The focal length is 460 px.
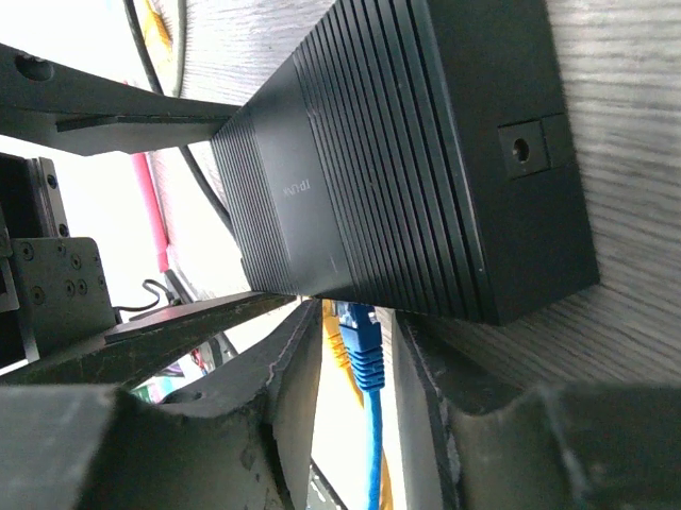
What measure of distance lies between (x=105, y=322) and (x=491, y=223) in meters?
0.169

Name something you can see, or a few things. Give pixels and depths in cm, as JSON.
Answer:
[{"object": "blue plug", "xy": [362, 345], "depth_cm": 14.4}]

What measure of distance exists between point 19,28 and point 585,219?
2.430 ft

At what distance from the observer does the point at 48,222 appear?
0.184 meters

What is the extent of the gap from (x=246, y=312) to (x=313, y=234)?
0.198 feet

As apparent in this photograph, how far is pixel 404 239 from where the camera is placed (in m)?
0.092

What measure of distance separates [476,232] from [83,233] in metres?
0.786

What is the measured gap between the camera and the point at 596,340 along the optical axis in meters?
0.091

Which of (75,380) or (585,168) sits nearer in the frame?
(585,168)

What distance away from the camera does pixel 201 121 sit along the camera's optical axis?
6.66 inches

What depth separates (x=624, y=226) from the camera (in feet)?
0.260

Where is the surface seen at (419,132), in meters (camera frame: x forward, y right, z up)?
(0.078, 0.014, 0.021)

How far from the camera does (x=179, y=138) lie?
18.3 cm

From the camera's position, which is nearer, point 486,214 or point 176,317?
point 486,214

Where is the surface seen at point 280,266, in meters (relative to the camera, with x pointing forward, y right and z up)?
(0.159, -0.020, -0.004)

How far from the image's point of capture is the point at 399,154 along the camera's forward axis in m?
0.085

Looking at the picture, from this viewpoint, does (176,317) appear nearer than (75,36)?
Yes

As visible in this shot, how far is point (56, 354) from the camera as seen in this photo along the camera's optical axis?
0.489 ft
